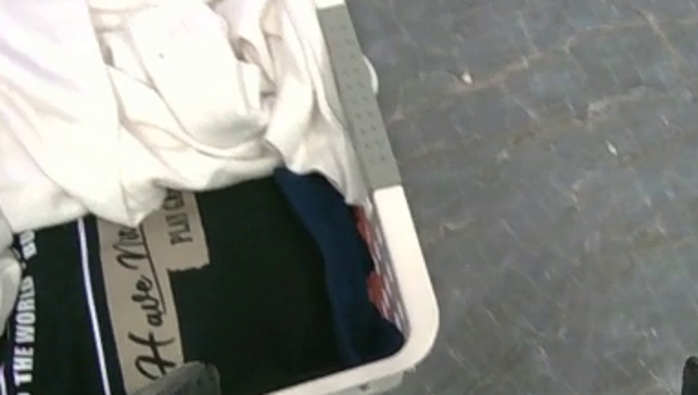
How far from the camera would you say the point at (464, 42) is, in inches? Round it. 16 in or so.
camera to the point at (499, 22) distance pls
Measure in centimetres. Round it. Depth: 41 cm.
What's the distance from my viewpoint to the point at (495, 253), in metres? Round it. About 0.36 m from the camera.
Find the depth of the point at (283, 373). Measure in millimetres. Around 279 mm.
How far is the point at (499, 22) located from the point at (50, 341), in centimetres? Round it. 26 cm or so.
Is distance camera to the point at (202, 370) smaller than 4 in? No.
